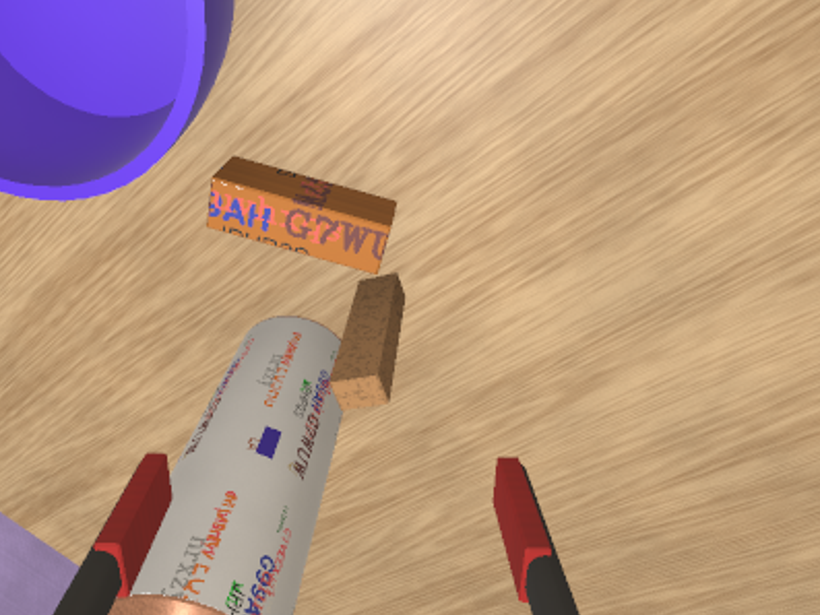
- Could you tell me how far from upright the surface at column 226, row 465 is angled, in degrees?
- About 0°
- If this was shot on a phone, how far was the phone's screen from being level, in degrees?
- About 34°
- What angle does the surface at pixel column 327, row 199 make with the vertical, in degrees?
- About 1°
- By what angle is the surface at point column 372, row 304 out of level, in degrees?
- About 90°
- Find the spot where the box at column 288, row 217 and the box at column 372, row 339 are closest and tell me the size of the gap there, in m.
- About 0.013 m
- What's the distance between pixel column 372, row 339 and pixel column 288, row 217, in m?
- About 0.053 m
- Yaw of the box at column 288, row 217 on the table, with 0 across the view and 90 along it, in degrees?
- About 16°
